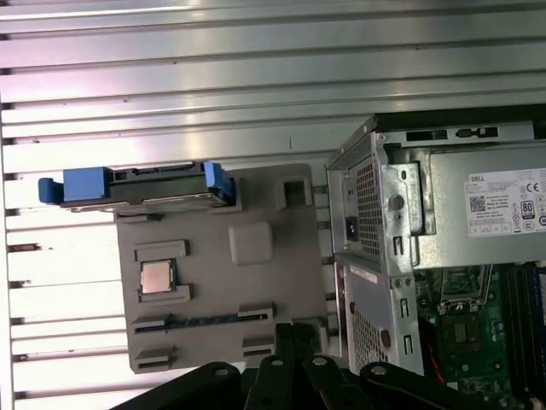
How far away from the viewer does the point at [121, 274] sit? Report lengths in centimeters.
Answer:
approx. 36.5 centimeters
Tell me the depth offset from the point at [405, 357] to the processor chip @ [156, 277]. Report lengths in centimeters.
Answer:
approx. 15.3 centimeters
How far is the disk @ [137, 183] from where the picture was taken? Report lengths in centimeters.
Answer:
approx. 22.2 centimeters
